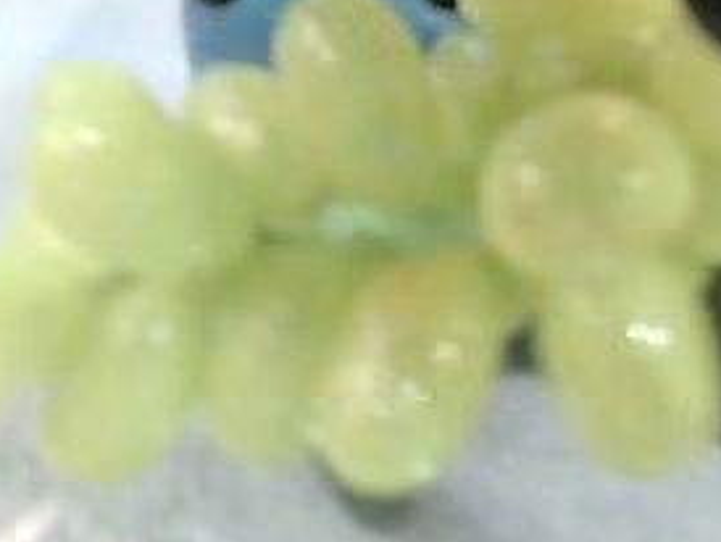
The spot at <553, 314> lies at roughly 10.7 centimeters from the camera.
Measured point to point, the spot at <624, 280> and the spot at <127, 93> are 7.1 centimeters apart.
In this image, the depth of the spot at <624, 280> is roughly 10.0 centimeters.
Looking through the camera, the spot at <677, 311> is about 10.2 centimeters away.
The camera depth at the spot at <335, 253> is 11.8 centimeters.
The distance of the spot at <553, 314> from the spot at <677, 311> is about 1.5 centimeters.
As the crow flies, the spot at <182, 238> to the spot at <393, 93> is 3.5 centimeters.
